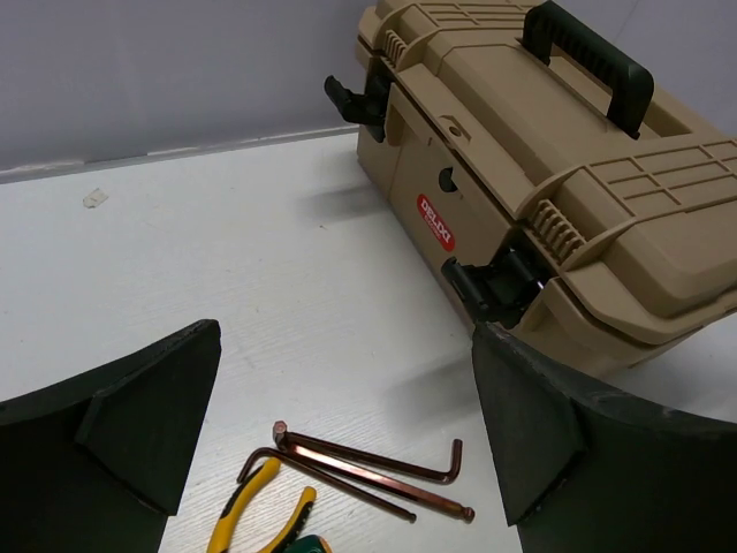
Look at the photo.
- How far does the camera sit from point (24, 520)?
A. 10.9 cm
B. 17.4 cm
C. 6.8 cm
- C.
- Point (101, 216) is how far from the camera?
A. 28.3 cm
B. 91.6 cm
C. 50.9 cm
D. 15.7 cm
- C.
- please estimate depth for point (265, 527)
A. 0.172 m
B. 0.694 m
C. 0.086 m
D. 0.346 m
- D.
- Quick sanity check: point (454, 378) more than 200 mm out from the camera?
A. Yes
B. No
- A.
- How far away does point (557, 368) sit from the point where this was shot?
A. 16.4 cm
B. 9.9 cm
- B.
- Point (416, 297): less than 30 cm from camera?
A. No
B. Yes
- A.
